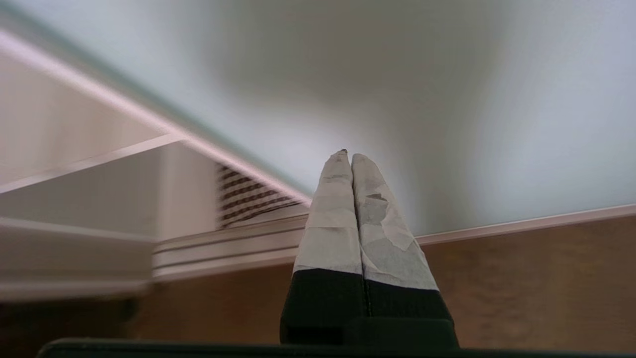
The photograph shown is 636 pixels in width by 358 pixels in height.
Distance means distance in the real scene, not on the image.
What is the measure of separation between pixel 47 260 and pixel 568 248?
105.9cm

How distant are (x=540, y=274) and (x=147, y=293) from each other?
3.238 ft

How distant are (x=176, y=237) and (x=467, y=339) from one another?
0.760 meters

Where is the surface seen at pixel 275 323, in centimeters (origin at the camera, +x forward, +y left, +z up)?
(80.2, 11.1, -36.0)

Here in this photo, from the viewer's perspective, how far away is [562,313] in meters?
0.619

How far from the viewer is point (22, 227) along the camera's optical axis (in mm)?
615

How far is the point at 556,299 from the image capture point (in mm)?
628

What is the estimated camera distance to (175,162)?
959mm

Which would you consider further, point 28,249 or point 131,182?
point 131,182

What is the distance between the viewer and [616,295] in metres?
0.600

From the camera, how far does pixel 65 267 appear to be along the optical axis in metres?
0.671

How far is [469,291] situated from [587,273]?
220 mm

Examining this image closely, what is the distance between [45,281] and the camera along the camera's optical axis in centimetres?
63.0

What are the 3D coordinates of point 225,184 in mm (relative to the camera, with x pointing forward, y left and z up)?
(744, 218, -11)

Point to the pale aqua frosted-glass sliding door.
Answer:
(446, 99)

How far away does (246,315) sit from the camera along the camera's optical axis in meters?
0.834

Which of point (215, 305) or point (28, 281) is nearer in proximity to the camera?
point (28, 281)
